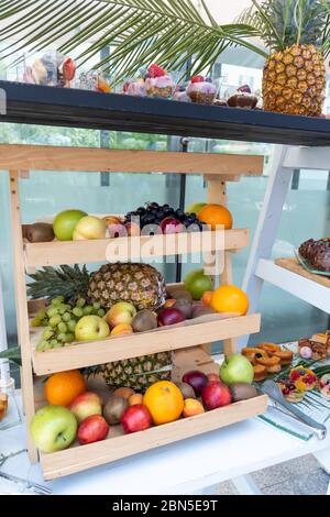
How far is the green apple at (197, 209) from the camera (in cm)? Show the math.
Endpoints: (186, 212), (206, 203)
True size ≈ 5.4 cm
Apparent size = √((206 − 186)² + (212 − 203)²) = 22 px
Focal length ≈ 390 px
Distance from the camera = focal length × true size / apparent size = 390 × 5.4 / 22 = 95.7 cm
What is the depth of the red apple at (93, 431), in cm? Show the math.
Endpoints: (77, 429), (108, 429)
True size ≈ 6.0 cm
Apparent size = 108 − 77 = 31 px
Distance from the camera = focal length × true size / apparent size = 390 × 6.0 / 31 = 75.5 cm
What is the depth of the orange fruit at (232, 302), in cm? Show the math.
Endpoints: (210, 300), (248, 300)
True size ≈ 8.7 cm
Apparent size = 248 − 210 = 38 px
Distance from the camera = focal length × true size / apparent size = 390 × 8.7 / 38 = 89.3 cm
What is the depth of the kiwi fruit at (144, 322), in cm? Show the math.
Endpoints: (132, 321), (157, 321)
True size ≈ 5.2 cm
Apparent size = 157 − 132 = 25 px
Distance from the camera = focal length × true size / apparent size = 390 × 5.2 / 25 = 81.1 cm
